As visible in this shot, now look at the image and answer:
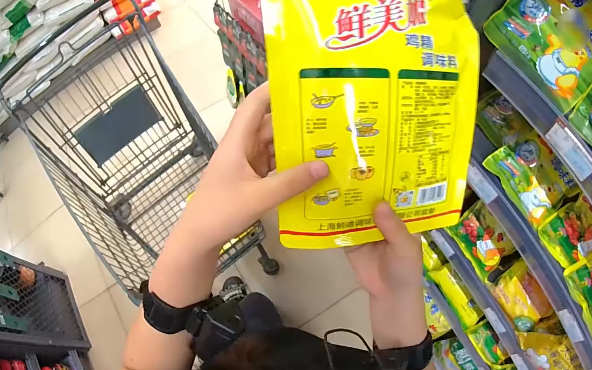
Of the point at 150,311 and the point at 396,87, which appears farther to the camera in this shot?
the point at 150,311

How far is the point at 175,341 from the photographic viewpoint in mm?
275

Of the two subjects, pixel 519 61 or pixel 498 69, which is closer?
pixel 519 61

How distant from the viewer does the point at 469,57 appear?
0.726ft

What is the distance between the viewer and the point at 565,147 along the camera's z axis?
307 millimetres

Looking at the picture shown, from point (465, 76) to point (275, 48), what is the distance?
0.146 m

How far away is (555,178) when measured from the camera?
411mm

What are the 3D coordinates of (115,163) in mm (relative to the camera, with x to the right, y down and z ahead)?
(-620, -89, 1030)

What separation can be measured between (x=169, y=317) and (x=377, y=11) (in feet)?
0.940

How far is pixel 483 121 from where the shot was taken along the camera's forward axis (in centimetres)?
51.8

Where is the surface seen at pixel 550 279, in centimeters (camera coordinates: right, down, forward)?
(42.5, 14.2, 41.7)

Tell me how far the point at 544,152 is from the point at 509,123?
9.4 centimetres

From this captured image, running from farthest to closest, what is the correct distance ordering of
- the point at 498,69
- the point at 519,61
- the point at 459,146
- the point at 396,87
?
the point at 498,69 > the point at 519,61 > the point at 459,146 > the point at 396,87

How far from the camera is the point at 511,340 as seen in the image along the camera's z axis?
0.594 m

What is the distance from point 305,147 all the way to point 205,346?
0.210 m

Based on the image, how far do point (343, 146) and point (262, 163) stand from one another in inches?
2.60

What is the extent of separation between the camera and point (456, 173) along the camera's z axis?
0.858ft

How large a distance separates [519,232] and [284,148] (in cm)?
45.6

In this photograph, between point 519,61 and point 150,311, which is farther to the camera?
point 519,61

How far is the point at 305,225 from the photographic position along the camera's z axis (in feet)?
0.828

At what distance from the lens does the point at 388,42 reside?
0.661ft

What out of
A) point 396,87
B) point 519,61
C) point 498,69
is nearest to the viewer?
point 396,87

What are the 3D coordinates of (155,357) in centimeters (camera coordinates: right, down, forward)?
(-13.5, 16.3, 26.6)
